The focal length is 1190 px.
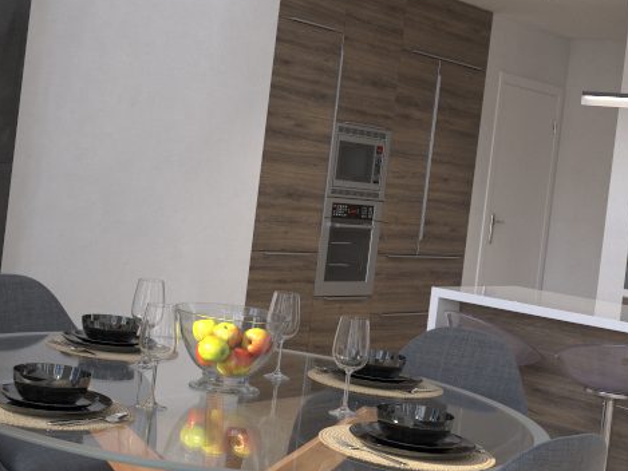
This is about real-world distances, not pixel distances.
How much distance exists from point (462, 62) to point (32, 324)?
476cm

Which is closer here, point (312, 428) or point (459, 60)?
point (312, 428)

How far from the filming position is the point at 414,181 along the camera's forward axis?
747 centimetres

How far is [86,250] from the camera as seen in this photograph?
5.35 metres

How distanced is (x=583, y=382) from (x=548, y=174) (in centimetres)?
430

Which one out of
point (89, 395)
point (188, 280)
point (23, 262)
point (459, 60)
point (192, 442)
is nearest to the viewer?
point (192, 442)

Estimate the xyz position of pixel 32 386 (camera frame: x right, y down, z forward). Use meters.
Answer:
(-0.55, 0.30, 2.32)

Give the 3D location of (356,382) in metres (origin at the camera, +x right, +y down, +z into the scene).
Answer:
(0.11, 0.37, 3.08)

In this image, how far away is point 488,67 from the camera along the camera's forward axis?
8.03 metres

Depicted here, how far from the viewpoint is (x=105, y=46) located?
527 cm

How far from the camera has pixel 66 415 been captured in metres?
2.29

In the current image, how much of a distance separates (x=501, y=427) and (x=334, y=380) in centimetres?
50

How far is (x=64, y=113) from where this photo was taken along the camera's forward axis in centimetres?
513

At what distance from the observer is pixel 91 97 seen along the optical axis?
525 cm

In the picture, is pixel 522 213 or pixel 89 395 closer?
pixel 89 395

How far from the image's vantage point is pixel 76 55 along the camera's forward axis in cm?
515

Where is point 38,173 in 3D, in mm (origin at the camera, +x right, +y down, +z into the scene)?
(-1193, -268, 5061)

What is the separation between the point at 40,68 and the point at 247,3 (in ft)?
4.55

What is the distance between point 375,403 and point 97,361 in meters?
0.70

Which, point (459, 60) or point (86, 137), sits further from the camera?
point (459, 60)

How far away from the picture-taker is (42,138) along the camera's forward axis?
5051 millimetres

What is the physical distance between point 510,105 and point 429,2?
129cm

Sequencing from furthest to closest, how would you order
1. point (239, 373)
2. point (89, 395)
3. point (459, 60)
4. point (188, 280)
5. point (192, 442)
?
point (459, 60)
point (188, 280)
point (239, 373)
point (89, 395)
point (192, 442)
